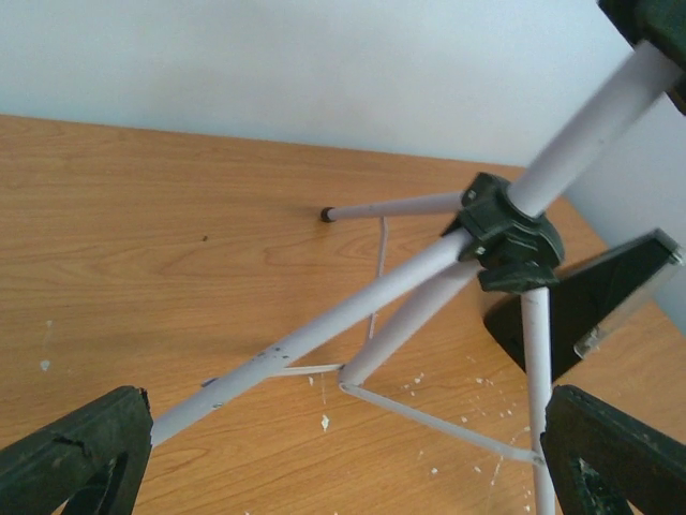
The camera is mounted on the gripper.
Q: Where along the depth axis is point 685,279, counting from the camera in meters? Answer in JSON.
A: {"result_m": 0.727}
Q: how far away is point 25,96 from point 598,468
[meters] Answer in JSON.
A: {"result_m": 0.558}
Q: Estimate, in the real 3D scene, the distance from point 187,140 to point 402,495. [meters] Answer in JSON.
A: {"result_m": 0.450}
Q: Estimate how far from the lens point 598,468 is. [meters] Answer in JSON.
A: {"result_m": 0.074}
